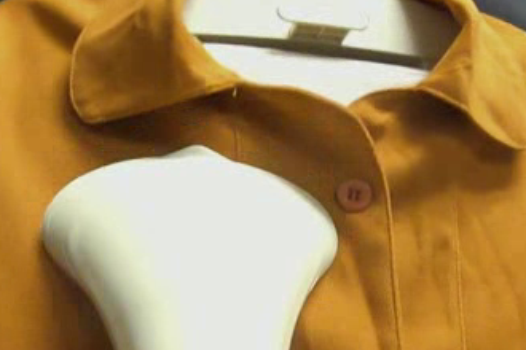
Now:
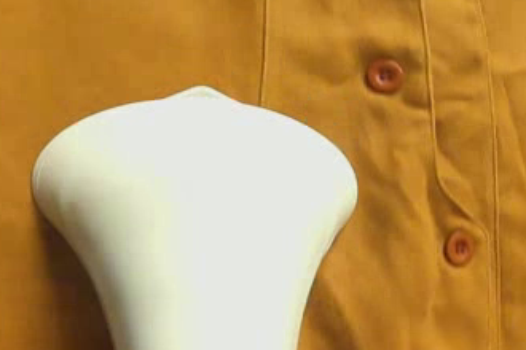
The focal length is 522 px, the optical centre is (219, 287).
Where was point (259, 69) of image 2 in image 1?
out of view
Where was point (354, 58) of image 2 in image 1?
out of view
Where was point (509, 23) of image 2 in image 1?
out of view
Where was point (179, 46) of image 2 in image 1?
out of view
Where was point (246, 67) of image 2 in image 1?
out of view
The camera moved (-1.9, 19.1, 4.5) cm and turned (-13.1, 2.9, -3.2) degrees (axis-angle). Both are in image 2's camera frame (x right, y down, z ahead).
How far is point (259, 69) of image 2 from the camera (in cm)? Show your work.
In image 1: out of view, so can't triangulate
Depth ≈ 17.5 cm
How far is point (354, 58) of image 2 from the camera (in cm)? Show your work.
In image 1: out of view, so can't triangulate
Depth ≈ 17.6 cm
